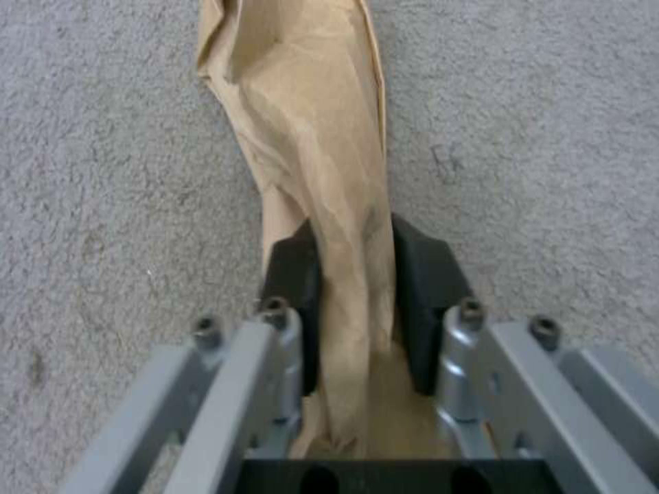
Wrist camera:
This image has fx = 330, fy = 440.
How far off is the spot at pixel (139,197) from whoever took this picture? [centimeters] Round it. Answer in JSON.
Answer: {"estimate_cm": 14}
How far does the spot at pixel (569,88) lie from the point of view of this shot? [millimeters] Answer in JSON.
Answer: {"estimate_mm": 144}
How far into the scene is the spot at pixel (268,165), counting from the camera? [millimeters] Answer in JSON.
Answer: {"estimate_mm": 133}
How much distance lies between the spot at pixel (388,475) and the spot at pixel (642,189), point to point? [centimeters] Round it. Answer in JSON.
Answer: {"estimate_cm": 14}
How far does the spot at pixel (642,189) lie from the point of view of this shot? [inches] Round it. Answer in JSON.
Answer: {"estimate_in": 5}
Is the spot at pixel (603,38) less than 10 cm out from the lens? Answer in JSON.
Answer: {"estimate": false}
